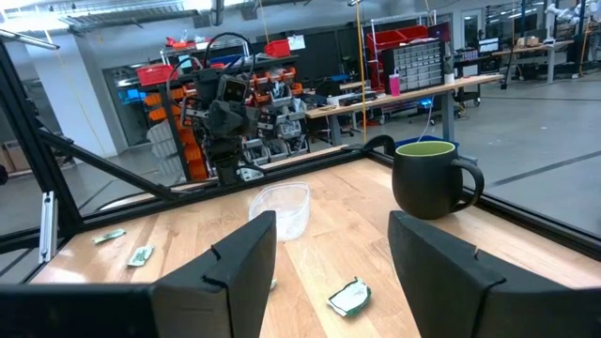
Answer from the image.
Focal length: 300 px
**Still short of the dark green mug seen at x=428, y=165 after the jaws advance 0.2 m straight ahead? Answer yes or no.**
Yes

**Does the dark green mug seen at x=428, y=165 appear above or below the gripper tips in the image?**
In the image, the dark green mug seen at x=428, y=165 is above the gripper tips.

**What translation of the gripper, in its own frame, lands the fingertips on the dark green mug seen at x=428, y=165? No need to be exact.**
Move 0.17 m right, 0.09 m down and 0.30 m forward.

